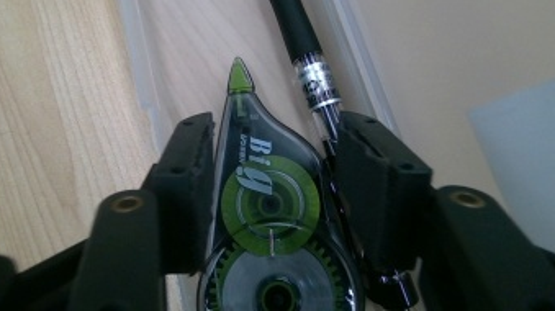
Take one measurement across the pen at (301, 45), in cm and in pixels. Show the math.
Actual size ≈ 1.1 cm
Edge pixels: (288, 50), (316, 40)
Size in pixels = √((316 - 288)² + (50 - 40)²) = 30 px
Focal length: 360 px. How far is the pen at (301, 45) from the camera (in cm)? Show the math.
Depth = focal length × actual size / size in pixels = 360 × 1.1 / 30 = 13.2 cm
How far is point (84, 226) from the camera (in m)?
0.128
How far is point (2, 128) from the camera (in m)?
0.137
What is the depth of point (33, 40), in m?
0.146
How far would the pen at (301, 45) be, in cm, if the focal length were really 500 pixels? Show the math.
Depth = focal length × actual size / size in pixels = 500 × 1.1 / 30 = 18.3 cm
